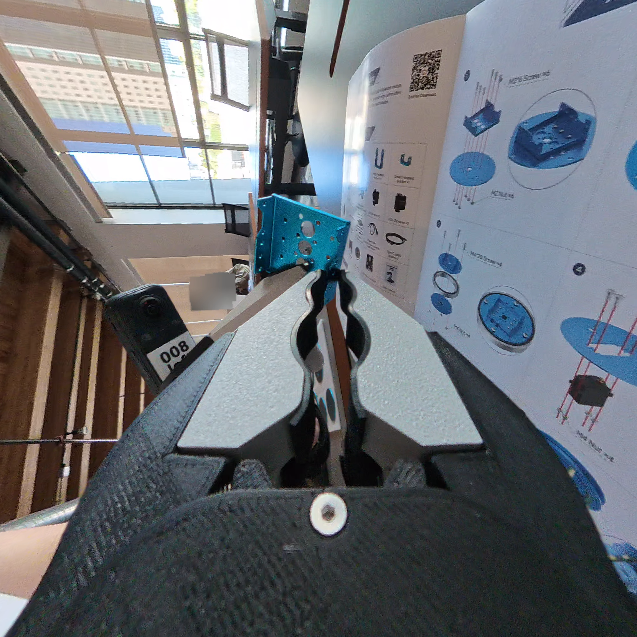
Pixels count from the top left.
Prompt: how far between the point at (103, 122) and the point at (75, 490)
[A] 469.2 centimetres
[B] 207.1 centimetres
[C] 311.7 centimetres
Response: A

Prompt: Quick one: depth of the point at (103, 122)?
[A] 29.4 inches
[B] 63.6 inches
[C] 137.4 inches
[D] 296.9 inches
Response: C

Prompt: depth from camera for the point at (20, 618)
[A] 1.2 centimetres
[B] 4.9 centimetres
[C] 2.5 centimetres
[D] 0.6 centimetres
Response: B

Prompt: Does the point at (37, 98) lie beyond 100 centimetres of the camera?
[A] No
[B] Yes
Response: B

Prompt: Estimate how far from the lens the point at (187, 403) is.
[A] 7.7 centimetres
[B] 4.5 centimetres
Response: A

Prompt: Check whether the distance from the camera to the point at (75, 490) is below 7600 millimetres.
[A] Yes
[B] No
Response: A

